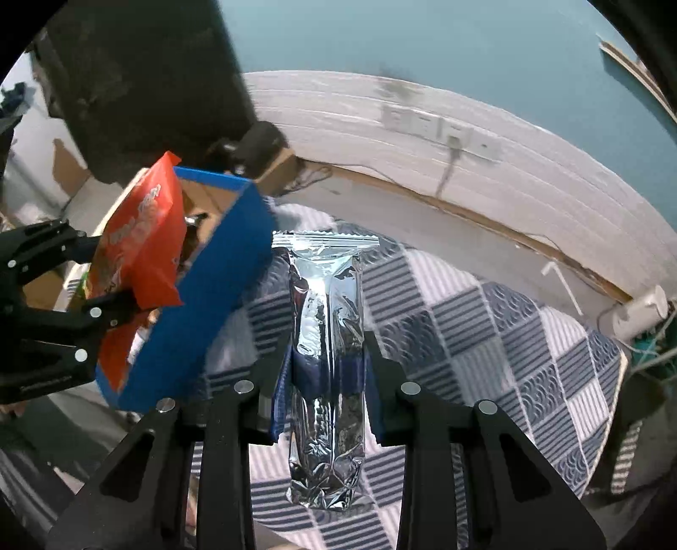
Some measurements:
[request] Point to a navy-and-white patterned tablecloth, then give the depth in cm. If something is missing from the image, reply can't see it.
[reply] (486, 338), 27.4 cm
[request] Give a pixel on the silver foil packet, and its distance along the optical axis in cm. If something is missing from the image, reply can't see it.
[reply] (328, 338), 10.0 cm
